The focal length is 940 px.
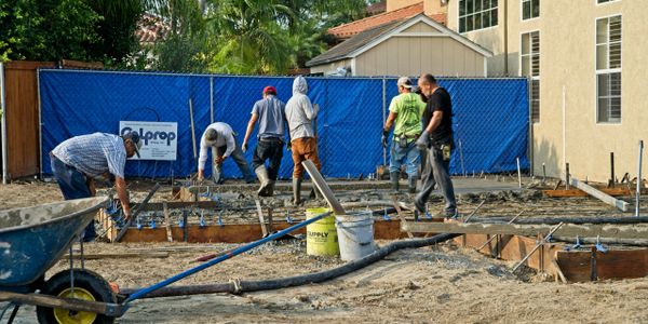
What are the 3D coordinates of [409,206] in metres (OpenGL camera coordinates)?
(1.09, -0.57, -11.91)

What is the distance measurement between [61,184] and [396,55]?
14.7m

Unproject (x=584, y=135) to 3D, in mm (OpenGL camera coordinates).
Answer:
(5308, 538, -19141)

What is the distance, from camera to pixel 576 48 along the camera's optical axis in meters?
19.3

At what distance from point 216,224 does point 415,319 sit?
465 cm

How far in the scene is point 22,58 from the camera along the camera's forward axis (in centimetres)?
1925

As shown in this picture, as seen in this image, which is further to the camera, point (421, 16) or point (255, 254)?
point (421, 16)

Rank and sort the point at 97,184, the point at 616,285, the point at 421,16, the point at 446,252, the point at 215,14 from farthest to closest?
the point at 215,14 > the point at 421,16 > the point at 97,184 > the point at 446,252 > the point at 616,285

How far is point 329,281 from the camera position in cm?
820

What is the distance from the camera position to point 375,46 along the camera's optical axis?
76.8ft

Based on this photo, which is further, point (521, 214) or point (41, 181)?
point (41, 181)

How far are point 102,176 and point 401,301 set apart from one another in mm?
4189

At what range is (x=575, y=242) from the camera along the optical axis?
29.3 ft

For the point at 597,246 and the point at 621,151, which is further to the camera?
the point at 621,151

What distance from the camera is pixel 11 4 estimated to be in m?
18.7

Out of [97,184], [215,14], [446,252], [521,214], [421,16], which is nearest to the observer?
[446,252]

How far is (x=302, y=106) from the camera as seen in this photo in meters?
13.5

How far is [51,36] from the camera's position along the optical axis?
19766mm

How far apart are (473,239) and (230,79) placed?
1021 centimetres

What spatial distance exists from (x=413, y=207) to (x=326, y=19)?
1793 inches

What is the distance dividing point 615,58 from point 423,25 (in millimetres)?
6293

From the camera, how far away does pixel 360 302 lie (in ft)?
24.4

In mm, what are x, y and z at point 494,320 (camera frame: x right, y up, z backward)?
(1214, -1130, -6715)
